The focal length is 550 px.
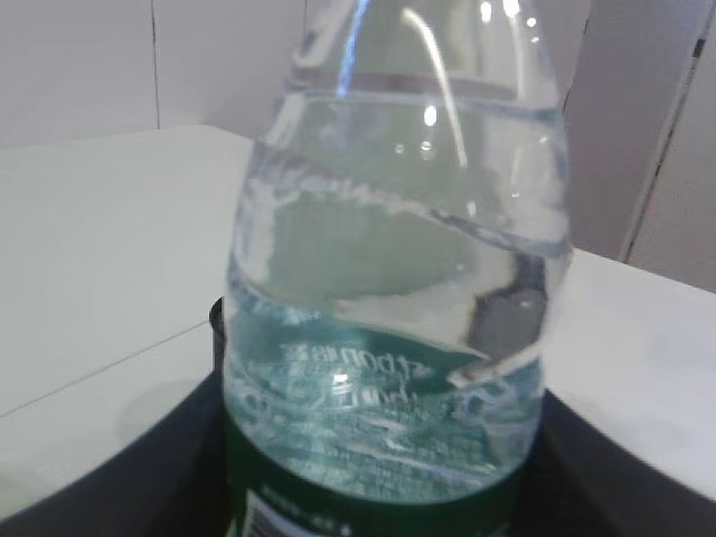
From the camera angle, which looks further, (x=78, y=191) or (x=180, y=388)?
(x=78, y=191)

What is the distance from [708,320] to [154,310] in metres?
0.589

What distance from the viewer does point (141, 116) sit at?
1.024 meters

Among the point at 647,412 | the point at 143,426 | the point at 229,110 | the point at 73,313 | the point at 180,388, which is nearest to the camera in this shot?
the point at 143,426

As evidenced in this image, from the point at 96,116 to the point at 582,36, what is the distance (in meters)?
1.416

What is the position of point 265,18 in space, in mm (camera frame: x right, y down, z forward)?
(-196, -486, 1162)

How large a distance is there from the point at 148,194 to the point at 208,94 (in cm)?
42.0

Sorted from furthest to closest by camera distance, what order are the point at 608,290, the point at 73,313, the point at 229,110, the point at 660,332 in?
the point at 229,110 > the point at 608,290 > the point at 660,332 > the point at 73,313

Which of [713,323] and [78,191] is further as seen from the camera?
[78,191]

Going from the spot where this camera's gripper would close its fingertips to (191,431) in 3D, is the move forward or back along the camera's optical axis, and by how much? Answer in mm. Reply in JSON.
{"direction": "back", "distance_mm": 33}

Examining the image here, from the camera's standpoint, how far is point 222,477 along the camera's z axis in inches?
3.88

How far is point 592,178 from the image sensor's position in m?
1.749

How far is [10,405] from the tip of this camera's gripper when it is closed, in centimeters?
37.5

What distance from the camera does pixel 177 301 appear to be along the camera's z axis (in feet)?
1.758

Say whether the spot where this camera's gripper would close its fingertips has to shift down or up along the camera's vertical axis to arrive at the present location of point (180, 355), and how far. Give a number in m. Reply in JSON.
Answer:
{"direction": "down", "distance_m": 0.056}

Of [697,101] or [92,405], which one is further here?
[697,101]

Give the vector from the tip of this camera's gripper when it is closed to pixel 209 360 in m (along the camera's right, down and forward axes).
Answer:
(-0.126, 0.061, 0.338)

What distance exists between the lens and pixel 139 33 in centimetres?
96.3

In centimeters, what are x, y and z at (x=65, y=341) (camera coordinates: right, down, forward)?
(-24.4, 7.7, 46.2)

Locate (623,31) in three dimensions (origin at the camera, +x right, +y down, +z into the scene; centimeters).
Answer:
(76.8, -63.1, 160.9)

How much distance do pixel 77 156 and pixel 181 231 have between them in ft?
1.085

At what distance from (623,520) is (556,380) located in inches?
17.75

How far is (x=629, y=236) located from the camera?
1.666 metres

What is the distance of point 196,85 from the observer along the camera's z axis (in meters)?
1.089

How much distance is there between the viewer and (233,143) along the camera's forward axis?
103.7 cm

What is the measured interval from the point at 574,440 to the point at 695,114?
1.668 meters

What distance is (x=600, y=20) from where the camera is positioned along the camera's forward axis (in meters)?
1.652
